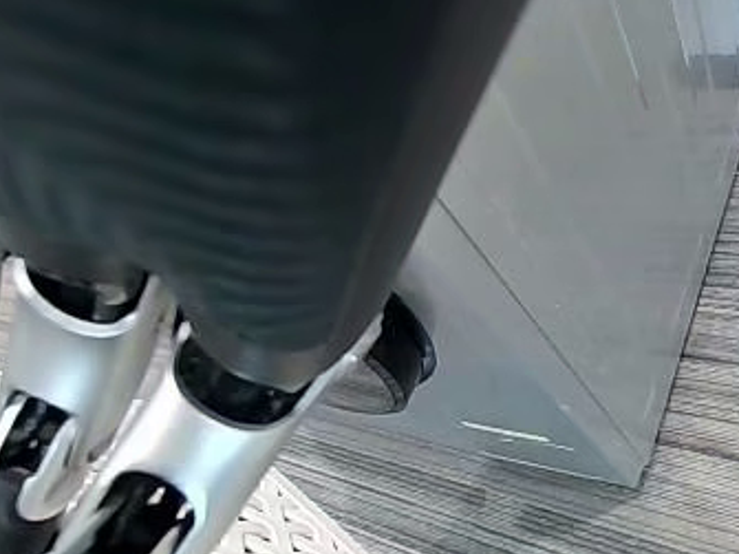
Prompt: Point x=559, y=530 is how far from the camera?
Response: 698 millimetres.

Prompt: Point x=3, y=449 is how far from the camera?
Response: 113 millimetres.

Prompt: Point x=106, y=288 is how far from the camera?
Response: 98 millimetres.

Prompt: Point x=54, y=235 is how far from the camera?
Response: 72 millimetres.

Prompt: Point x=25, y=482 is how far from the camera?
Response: 111 millimetres.

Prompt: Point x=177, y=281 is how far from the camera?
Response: 76 millimetres.

